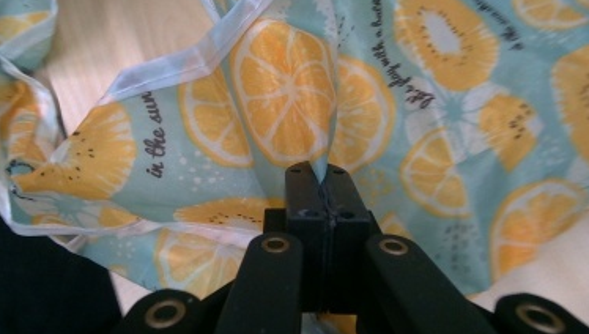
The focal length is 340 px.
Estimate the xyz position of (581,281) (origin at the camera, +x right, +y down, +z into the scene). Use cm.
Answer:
(13.5, 5.4, 16.7)

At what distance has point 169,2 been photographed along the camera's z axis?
0.193 meters

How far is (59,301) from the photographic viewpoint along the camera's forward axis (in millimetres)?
194

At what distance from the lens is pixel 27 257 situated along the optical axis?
19.2cm

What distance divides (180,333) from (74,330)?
0.196 meters

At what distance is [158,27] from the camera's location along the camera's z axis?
18.9 centimetres

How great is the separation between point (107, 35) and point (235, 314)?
0.191 meters

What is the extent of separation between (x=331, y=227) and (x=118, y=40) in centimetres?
17.4

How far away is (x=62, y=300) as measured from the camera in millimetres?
194

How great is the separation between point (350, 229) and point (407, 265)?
1.6 cm

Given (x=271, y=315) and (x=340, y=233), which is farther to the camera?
(x=340, y=233)

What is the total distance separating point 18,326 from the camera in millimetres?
193

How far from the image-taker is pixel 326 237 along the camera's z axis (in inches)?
3.17

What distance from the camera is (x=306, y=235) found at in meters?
0.079

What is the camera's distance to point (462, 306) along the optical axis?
5.6cm

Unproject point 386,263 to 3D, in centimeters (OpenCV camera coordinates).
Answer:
(1.8, 1.9, 6.7)

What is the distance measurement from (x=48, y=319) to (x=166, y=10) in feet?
0.632

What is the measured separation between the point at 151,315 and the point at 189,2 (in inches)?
7.34

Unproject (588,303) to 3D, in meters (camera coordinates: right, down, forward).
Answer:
(0.134, 0.062, 0.162)
